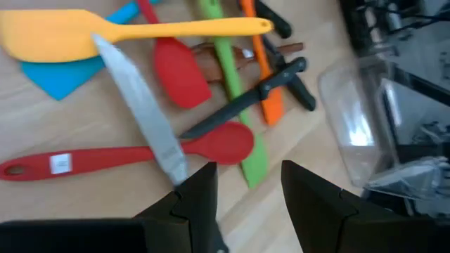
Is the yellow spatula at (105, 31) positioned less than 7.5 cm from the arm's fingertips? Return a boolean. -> False
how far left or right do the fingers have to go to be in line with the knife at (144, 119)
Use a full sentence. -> Taken left-right from the claw, the knife at (144, 119) is located 7.6 cm to the left.
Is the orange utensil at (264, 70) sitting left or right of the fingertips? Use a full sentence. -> Compared with the jaws, the orange utensil at (264, 70) is off to the right.
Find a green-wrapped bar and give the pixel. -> I'd need a view that shows the green-wrapped bar, and this one doesn't.
